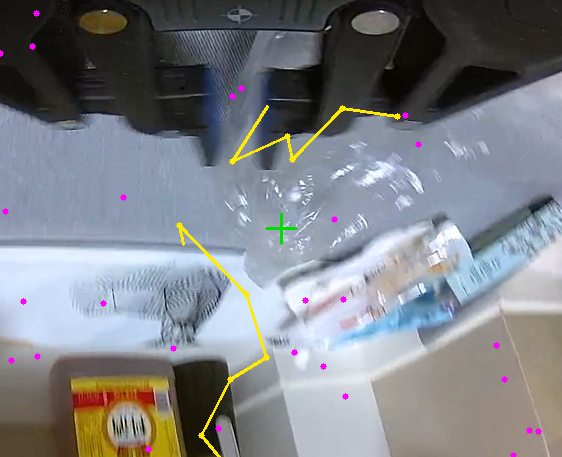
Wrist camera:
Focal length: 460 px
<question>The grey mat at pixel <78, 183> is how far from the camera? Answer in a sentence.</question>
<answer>The camera is 21.8 centimetres from the grey mat at pixel <78, 183>.</answer>
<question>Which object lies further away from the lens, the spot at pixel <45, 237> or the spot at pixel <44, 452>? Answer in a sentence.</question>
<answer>The spot at pixel <44, 452> is farther.</answer>
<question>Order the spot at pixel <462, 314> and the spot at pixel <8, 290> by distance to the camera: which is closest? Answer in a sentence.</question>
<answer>The spot at pixel <8, 290> sits closer.</answer>
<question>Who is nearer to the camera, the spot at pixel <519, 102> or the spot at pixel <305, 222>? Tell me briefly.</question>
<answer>The spot at pixel <519, 102>.</answer>
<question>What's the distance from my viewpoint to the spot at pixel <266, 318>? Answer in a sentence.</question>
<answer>The camera is 43.9 centimetres from the spot at pixel <266, 318>.</answer>
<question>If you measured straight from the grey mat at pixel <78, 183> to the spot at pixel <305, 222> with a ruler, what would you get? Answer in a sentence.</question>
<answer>The distance is about 15.6 centimetres.</answer>
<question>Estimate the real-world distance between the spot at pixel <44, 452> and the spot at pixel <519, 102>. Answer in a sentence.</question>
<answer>I'd say 58.3 centimetres.</answer>
